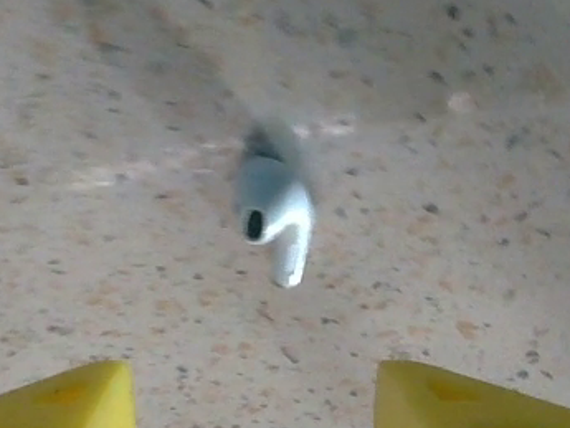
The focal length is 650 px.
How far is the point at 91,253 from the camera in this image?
14.4 centimetres

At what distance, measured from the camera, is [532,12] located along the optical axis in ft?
0.347

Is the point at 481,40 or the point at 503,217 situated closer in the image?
the point at 481,40

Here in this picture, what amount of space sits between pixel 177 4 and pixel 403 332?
0.292 feet

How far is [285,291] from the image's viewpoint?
0.147m

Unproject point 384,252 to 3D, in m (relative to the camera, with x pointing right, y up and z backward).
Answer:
(0.020, -0.008, -0.138)

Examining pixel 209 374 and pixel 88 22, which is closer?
pixel 88 22

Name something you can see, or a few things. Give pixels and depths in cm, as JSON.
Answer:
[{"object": "earbud", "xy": [275, 210], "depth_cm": 11.8}]

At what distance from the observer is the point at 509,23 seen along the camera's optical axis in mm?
107

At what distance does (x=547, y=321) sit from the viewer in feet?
0.481

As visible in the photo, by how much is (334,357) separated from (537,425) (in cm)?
8.6

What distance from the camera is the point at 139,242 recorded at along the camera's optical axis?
0.461ft

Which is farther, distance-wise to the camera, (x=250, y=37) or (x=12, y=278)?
(x=12, y=278)

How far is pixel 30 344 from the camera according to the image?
0.163m

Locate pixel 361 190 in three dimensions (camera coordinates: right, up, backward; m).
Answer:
(0.015, 0.005, -0.129)

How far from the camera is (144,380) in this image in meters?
0.168

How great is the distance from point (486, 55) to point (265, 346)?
0.085m
